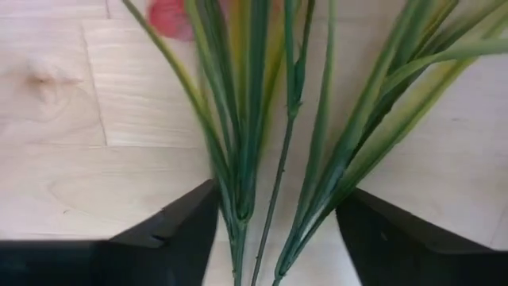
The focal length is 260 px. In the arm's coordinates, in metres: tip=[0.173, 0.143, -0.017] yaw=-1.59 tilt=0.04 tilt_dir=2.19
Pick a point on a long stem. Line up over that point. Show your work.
Long stem: pixel (291, 119)
Spot straight below the gripper: (279, 188)
Gap right in the image ≈ 0.003 m
Gap up in the image ≈ 0.031 m
Image right, in the arm's axes = (cos(yaw), sin(yaw)) = (cos(-1.59), sin(-1.59)) = (-0.019, -1.000)
Image up, in the arm's axes = (-sin(yaw), cos(yaw)) = (1.000, -0.019)
Move = gap right × image right + gap up × image up = 0.003 × (-0.019, -1.000) + 0.031 × (1.000, -0.019) = (0.031, -0.004) m
New position = tip + move = (0.173, 0.143) + (0.031, -0.004) = (0.204, 0.139) m
Length of the move = √(0.031² + (-0.004)²) = 0.031 m
Lined up to begin with (within 0.02 m)? 0.031 ≥ 0.02, so no
